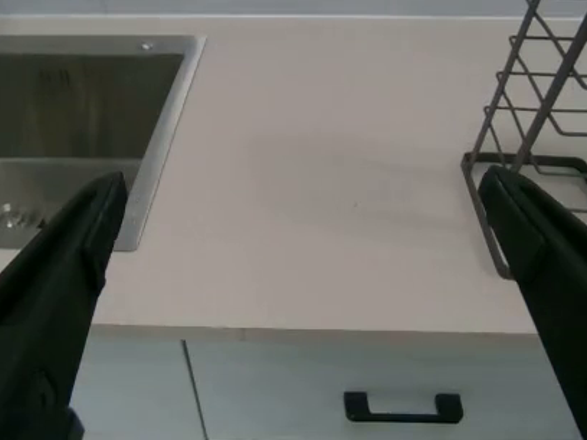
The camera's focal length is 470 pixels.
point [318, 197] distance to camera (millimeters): 433
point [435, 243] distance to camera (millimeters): 397
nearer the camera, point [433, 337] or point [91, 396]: point [433, 337]
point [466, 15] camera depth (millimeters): 775
